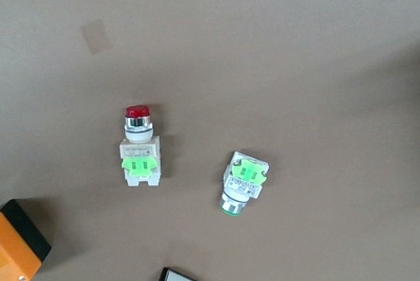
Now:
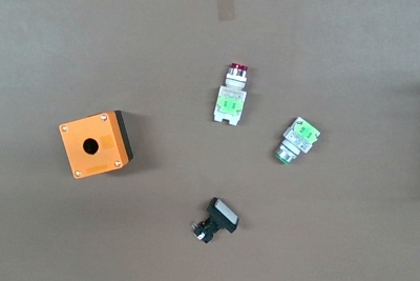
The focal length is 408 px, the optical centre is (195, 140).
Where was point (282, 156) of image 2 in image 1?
[227, 208]
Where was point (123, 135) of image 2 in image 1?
[24, 233]
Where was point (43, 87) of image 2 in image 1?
out of view
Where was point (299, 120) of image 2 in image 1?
[237, 158]
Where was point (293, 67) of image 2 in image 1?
[210, 88]
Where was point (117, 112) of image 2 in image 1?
[8, 205]
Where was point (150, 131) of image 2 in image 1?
[59, 212]
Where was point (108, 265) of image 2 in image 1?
out of view
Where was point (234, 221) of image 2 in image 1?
out of view
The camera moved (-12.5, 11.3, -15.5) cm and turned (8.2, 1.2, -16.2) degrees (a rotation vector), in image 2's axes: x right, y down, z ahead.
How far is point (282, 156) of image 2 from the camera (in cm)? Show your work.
Match in image 1: (227, 208)
Lens distortion: small
With the camera's turn undone = (227, 208) rotated by (-8.2, -1.2, 16.2) degrees = (190, 274)
Parallax in y = 274 − 156 = 118 px
Pixels from centre = 274 − 140 = 134 px
Depth = (focal length × move down − pixels from centre × move ahead) ÷ parallax = (408 × 11.3 − 134 × (-15.5)) ÷ 118 = (4610.4 − (-2077)) ÷ 118 = 6687.4 ÷ 118 = 56.7 cm
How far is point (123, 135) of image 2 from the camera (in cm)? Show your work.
Match in image 1: (24, 233)
Lens distortion: small
With the camera's turn undone = (24, 233) rotated by (-8.2, -1.2, 16.2) degrees = (-21, 241)
Parallax in x = -21 − 123 = -144 px
Pixels from centre = -21 − 195 = -216 px
Depth = (focal length × move right − pixels from centre × move ahead) ÷ parallax = (408 × (-12.5) − (-216) × (-15.5)) ÷ (-144) = (-5100 − 3348) ÷ (-144) = -8448 ÷ (-144) = 58.7 cm
